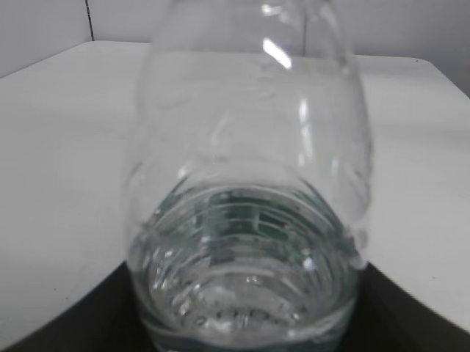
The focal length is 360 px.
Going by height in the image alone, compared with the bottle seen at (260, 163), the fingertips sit lower.
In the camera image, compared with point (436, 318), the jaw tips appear higher.
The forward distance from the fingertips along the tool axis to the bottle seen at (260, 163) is 19 cm.
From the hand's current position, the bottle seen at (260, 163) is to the right.
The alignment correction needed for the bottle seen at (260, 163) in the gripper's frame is 2 cm right and 3 cm down.
